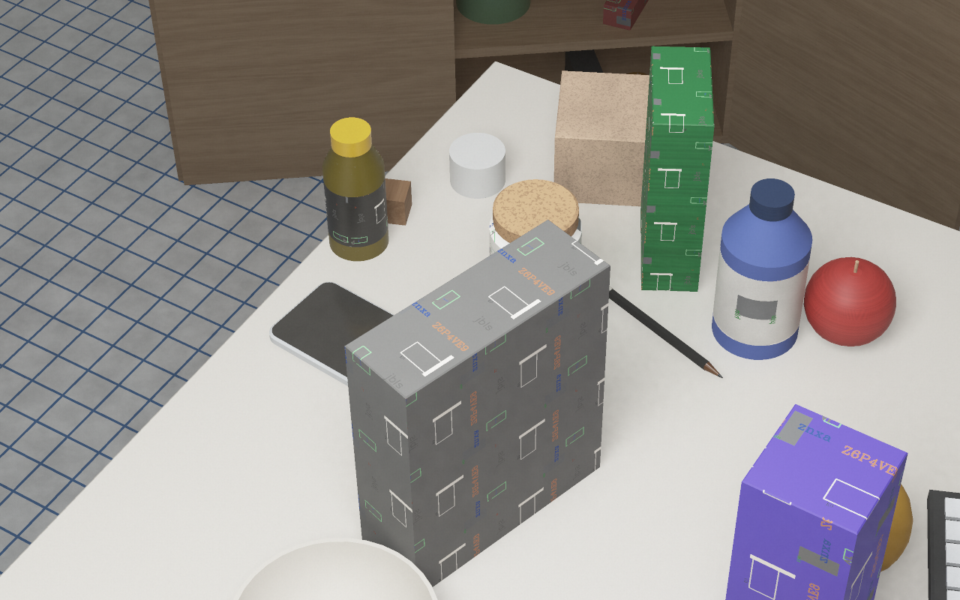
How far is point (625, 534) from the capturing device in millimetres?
1254

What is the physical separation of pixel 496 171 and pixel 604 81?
0.366ft

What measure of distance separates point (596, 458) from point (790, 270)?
0.19 meters

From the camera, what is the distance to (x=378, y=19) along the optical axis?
106.71 inches

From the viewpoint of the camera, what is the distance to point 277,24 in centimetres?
270.0

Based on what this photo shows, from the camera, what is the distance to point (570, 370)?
1193 mm

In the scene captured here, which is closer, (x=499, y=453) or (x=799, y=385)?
(x=499, y=453)

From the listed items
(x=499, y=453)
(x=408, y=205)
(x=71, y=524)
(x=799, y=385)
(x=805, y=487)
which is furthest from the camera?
(x=408, y=205)

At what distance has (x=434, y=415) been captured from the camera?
3.649 ft

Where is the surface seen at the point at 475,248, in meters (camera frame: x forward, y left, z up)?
(1.450, 0.003, 0.040)

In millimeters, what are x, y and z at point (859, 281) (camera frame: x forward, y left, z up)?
(1335, -269, 13)

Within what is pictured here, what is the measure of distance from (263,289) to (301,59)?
1.118 ft

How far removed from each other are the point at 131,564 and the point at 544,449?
283 mm

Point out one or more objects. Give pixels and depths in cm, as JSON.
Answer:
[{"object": "cube", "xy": [398, 201], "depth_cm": 145.2}, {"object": "bottle", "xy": [355, 193], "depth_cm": 139.2}]

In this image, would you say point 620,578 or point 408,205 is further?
point 408,205

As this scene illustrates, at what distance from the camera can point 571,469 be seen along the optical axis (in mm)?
1267

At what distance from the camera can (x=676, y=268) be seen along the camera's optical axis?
4.581 feet

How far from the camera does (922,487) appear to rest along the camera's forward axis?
1.28 metres
